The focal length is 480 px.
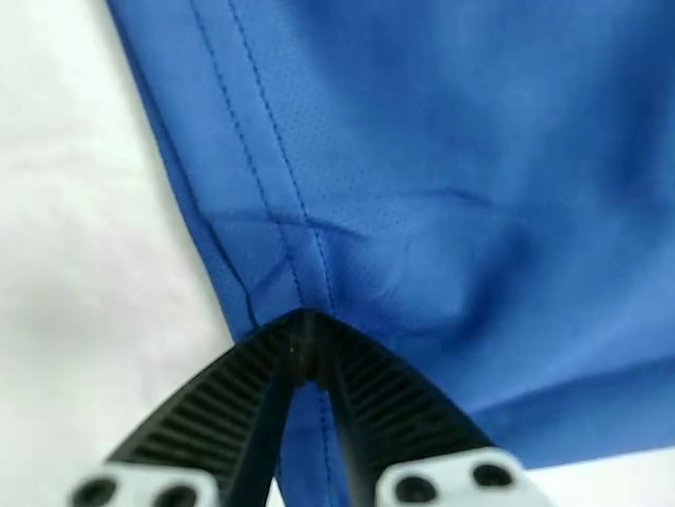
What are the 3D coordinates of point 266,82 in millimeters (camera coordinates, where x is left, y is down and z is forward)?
(16, -38, 106)

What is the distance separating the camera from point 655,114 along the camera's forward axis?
110 millimetres

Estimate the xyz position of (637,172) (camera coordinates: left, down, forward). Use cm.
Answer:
(-7.0, -1.9, 11.4)

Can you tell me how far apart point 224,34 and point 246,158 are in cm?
2.6

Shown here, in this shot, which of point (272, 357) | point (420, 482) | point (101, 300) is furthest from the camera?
point (101, 300)

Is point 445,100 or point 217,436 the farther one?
point 445,100

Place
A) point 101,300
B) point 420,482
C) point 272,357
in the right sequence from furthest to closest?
1. point 101,300
2. point 272,357
3. point 420,482

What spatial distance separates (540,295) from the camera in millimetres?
117

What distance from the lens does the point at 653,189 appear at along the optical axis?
11.3 centimetres

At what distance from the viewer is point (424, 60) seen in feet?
0.352

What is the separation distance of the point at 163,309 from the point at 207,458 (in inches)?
2.14

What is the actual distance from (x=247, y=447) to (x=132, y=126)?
76 millimetres

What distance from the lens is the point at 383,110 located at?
111 mm

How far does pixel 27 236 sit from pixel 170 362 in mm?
47

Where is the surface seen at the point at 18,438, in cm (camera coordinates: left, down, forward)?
(9.2, 5.3, 13.9)

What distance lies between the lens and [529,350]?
0.119 meters

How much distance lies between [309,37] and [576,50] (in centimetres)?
6.0

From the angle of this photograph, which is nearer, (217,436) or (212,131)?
(217,436)

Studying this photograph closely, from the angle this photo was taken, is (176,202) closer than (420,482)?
No

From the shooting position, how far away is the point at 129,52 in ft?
0.349

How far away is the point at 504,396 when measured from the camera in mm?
123

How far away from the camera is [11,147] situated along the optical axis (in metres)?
0.115

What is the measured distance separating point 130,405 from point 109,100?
81 mm
